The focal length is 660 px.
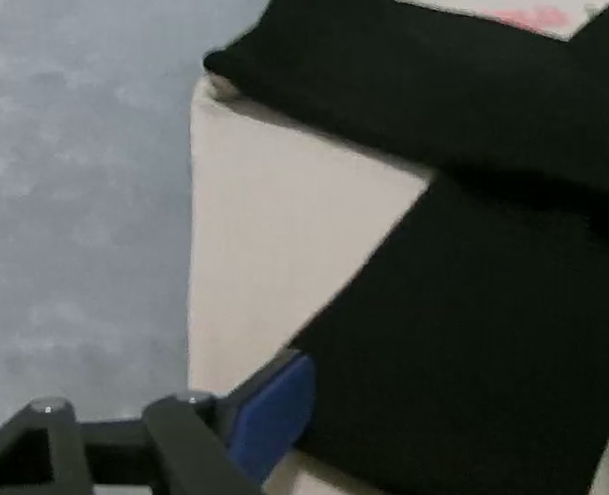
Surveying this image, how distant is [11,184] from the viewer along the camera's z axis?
27.2 cm

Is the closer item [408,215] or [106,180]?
[408,215]

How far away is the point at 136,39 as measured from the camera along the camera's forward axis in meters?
0.366

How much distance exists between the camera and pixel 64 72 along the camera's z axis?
1.133ft

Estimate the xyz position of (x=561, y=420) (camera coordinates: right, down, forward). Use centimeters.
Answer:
(6.6, 4.7, 16.1)

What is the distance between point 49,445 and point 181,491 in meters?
0.024

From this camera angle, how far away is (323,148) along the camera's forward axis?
270mm

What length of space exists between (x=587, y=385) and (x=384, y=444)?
0.059 meters

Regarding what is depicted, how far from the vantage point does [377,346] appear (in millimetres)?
187

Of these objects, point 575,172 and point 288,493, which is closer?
point 288,493

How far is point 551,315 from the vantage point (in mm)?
187

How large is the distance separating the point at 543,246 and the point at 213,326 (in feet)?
0.361

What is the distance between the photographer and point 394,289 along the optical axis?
20.4 centimetres

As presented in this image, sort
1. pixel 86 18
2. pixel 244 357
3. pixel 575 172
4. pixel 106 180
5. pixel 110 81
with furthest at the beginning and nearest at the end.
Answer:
1. pixel 86 18
2. pixel 110 81
3. pixel 106 180
4. pixel 575 172
5. pixel 244 357

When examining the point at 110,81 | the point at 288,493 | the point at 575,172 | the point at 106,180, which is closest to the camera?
the point at 288,493

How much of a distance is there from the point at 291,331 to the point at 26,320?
9.3cm

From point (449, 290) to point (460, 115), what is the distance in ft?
0.321

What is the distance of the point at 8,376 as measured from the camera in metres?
0.192

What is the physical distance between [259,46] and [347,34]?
0.158ft

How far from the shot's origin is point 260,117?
0.953 ft

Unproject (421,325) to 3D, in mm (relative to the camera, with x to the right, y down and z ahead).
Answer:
(34, 23, 191)

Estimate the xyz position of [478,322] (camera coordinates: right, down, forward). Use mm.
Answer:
(51, 22, 189)

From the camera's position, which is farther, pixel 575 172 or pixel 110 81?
pixel 110 81
